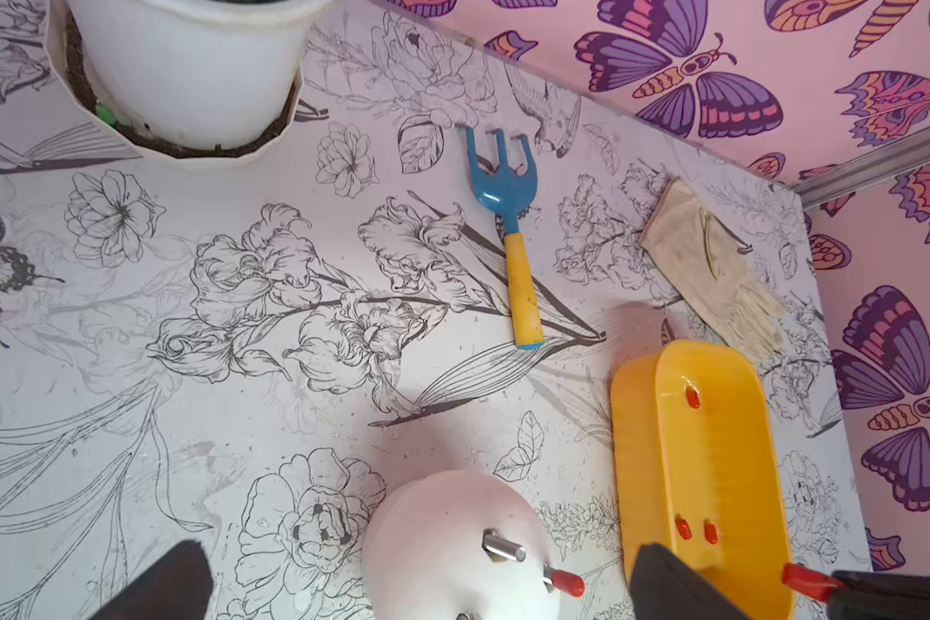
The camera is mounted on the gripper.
Question: To get the tool pointing straight at the blue fork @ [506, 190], which way do I go and by how much? [inches] No need to be exact.
Answer: right by 3 inches, up by 0 inches

Question: Does the yellow handle lie closer than 20 inches to the tips of the claw? (yes/no)
Answer: yes

Question: Forward gap along the gripper's axis between gripper tips and the blue fork? [inches] No need to be exact.
Answer: 14 inches

